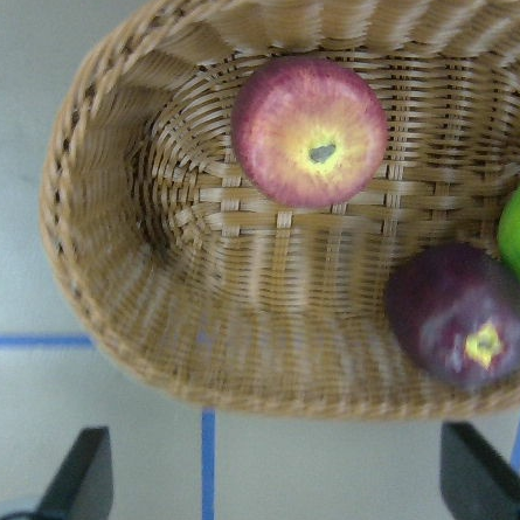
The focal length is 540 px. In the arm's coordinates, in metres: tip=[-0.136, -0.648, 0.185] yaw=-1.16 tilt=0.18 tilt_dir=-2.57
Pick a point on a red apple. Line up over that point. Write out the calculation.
Red apple: at (309, 127)
Spot straight below the gripper: (242, 248)
Offset right in the image ≈ 0.028 m
Offset up in the image ≈ 0.080 m
Image right, in the arm's axes = (cos(yaw), sin(yaw)) = (cos(-1.16), sin(-1.16)) = (0.399, -0.917)
Image up, in the arm's axes = (-sin(yaw), cos(yaw)) = (0.917, 0.399)
Move = offset right × image right + offset up × image up = 0.028 × (0.399, -0.917) + 0.080 × (0.917, 0.399) = (0.085, 0.006) m
Goal = tip + move = (-0.136, -0.648) + (0.085, 0.006) = (-0.051, -0.642) m
Length of the move = √(0.085² + 0.006²) = 0.085 m
Lined up before the move (within 0.02 m)? 0.085 ≥ 0.02, so no
